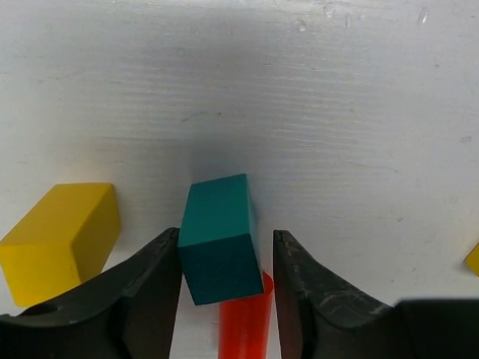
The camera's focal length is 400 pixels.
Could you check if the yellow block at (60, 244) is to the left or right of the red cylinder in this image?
left

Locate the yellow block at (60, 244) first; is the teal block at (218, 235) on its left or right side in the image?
right

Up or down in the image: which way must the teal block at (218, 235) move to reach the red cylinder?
down

